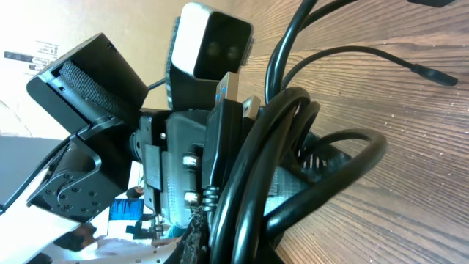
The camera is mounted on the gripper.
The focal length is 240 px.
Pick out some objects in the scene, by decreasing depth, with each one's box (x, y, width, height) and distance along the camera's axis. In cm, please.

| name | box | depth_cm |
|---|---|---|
| black plastic object | [411, 64, 47, 22] | 22.0 |
| black plastic object | [130, 109, 41, 104] | 14.4 |
| black plastic object | [160, 110, 49, 117] | 12.3 |

